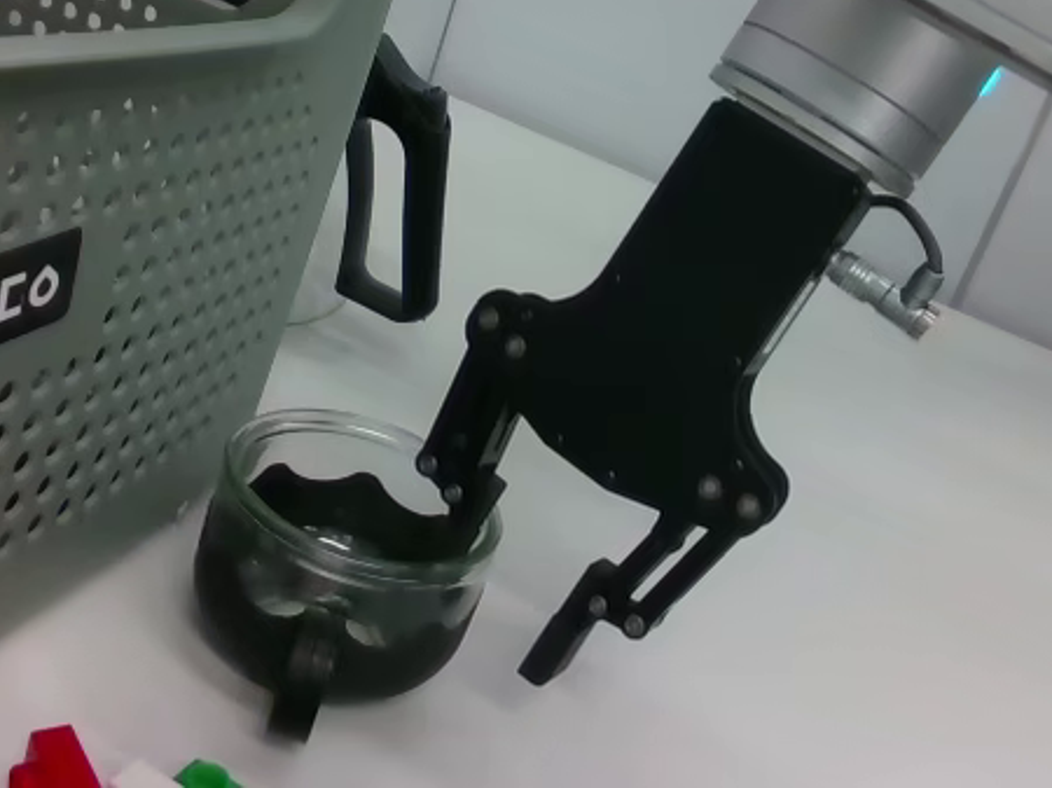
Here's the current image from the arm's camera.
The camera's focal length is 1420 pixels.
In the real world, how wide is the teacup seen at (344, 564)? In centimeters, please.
About 7.2 centimeters across.
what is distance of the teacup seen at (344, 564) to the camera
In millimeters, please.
Roughly 348 millimeters.
